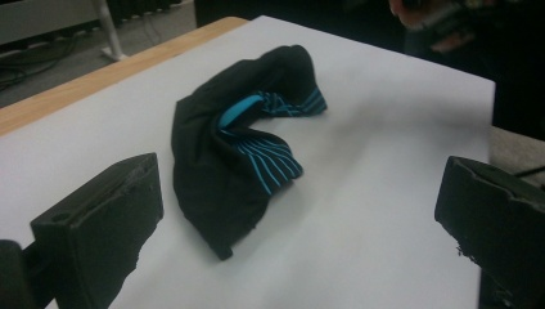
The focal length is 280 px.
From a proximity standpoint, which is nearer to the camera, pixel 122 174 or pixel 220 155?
pixel 122 174

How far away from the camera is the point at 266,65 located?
0.355 metres

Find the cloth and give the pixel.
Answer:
(238, 148)

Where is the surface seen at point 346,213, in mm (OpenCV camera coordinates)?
(75, 59, 276)

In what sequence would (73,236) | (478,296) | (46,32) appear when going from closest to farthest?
1. (73,236)
2. (478,296)
3. (46,32)

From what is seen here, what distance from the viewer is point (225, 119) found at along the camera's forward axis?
297 mm

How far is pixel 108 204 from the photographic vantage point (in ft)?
0.212

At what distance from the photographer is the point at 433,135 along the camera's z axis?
378 mm

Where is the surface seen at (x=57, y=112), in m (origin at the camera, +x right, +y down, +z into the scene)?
(-0.280, -0.054, 0.361)

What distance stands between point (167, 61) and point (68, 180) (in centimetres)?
27.4

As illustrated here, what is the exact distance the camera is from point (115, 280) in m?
0.066

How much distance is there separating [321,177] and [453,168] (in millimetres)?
229

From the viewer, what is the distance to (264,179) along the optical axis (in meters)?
0.234

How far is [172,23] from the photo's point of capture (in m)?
2.197

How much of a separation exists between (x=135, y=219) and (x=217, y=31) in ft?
2.129

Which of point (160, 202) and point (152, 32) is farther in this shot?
point (152, 32)

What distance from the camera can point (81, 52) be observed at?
70.28 inches

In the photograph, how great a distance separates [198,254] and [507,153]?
70.65 inches
